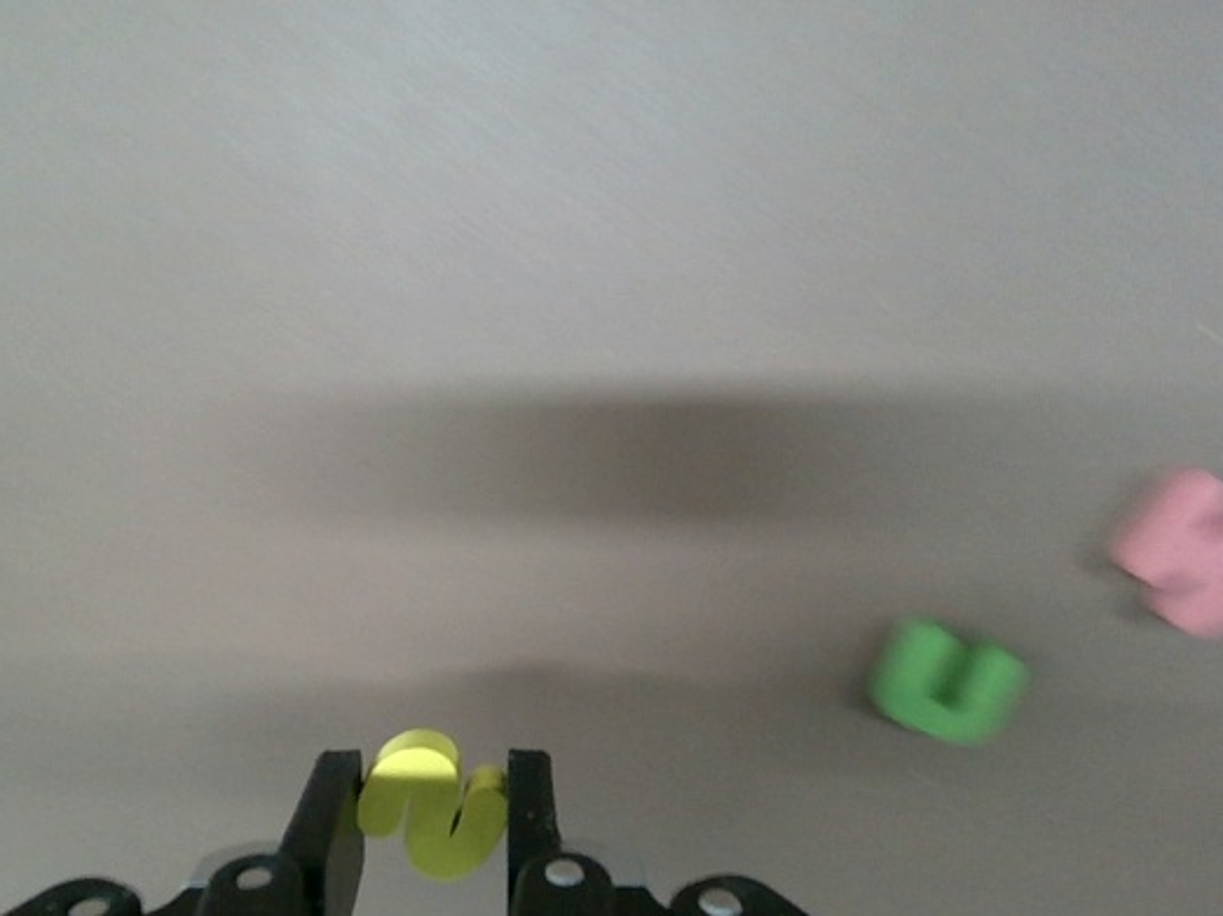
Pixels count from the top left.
From this photo, how wide is the green letter located at (947, 682)? Report lengths in millimetres. Digits only.
24

Estimate the camera's range to the green letter located at (947, 682). Report lengths in millimetres. Digits only.
205

What depth does the camera see the pink letter located at (1181, 551) at? Report lengths in millimetres. Digits only.
190

Can you measure the pink letter located at (1181, 551) to the green letter located at (947, 682)? Report lengths in millimetres. Digits only.
55

